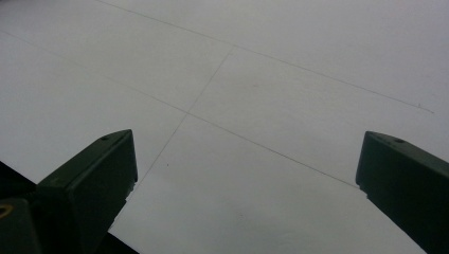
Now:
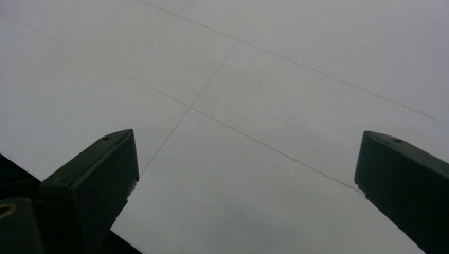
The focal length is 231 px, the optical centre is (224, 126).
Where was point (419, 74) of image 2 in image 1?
[415, 69]
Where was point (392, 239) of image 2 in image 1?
[394, 235]
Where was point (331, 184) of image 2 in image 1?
[330, 182]
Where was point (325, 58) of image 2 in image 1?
[319, 58]
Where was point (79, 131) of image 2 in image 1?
[81, 141]
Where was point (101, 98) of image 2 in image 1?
[101, 108]
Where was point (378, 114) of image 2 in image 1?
[375, 111]
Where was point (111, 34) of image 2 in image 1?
[110, 46]
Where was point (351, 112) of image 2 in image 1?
[347, 110]
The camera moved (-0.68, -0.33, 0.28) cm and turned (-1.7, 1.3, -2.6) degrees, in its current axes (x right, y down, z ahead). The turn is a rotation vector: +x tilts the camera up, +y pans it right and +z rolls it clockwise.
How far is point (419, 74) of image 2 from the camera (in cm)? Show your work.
Match in image 1: (415, 69)
Lens distortion: small
Corrected for the turn = (415, 69) rotated by (1.7, -1.3, 2.6) degrees = (410, 71)
Shift in x = 410 - 419 = -9 px, too small to triangulate
Depth by eye ≈ 21.9 cm
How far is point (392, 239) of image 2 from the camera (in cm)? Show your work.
Match in image 1: (394, 235)
Lens distortion: small
Corrected for the turn = (394, 235) rotated by (1.7, -1.3, 2.6) degrees = (379, 232)
Shift in x = 379 - 392 = -13 px
Pixels from centre = 379 - 224 = 155 px
Depth = (focal length × move right - pixels from centre × move ahead) / shift = (231 × (-0.68) - 155 × 0.28) / (-13) = (-157.08 - 43.4) / (-13) = -200.48 / (-13) = 15.4 cm
